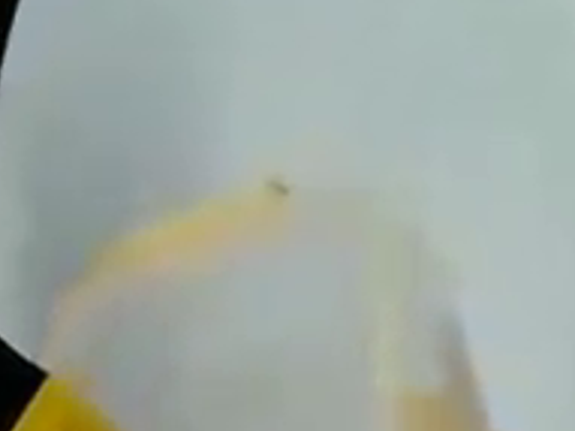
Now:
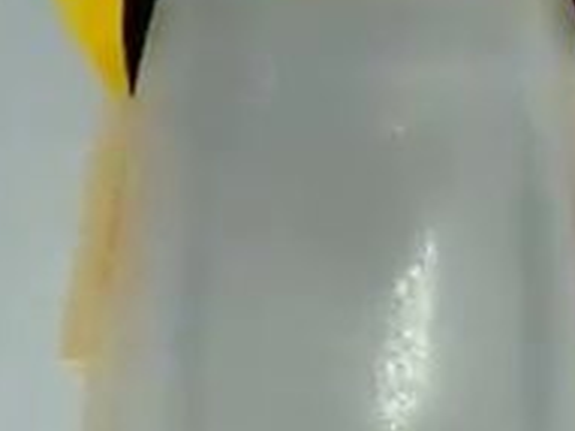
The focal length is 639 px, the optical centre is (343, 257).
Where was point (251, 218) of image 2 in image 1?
out of view
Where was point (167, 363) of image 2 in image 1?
out of view
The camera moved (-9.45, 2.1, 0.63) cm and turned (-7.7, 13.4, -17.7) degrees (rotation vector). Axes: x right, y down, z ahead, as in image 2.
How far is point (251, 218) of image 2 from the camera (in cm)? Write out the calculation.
Match in image 1: out of view, so can't triangulate
Depth by eye ≈ 14.7 cm
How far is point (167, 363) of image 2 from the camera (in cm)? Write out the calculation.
Match in image 1: out of view, so can't triangulate
Depth by eye ≈ 13.9 cm
